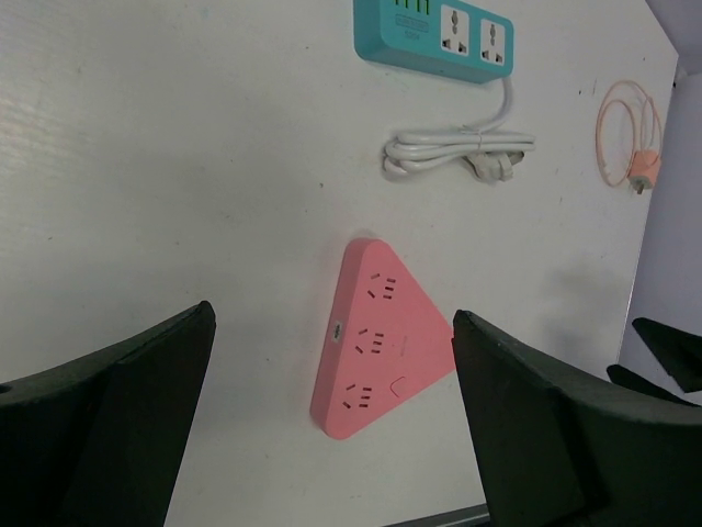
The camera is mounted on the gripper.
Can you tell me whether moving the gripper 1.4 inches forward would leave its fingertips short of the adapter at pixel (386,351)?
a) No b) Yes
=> b
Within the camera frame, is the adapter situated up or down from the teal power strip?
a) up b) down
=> b
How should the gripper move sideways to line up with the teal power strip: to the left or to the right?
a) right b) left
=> a
